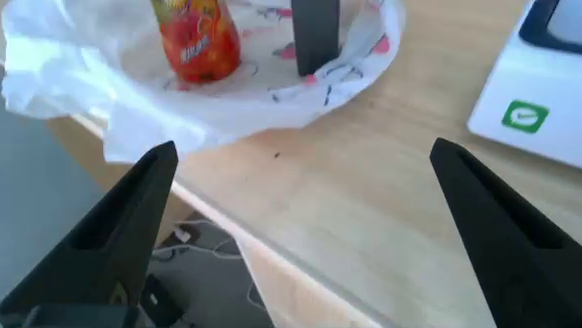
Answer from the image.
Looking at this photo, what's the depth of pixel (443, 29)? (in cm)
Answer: About 27.3 cm
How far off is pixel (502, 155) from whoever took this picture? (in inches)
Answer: About 8.2 in
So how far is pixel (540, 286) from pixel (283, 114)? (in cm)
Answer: About 15.8 cm
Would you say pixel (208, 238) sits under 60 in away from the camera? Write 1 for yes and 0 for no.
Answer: 1
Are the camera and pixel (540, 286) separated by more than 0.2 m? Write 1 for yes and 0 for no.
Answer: 0
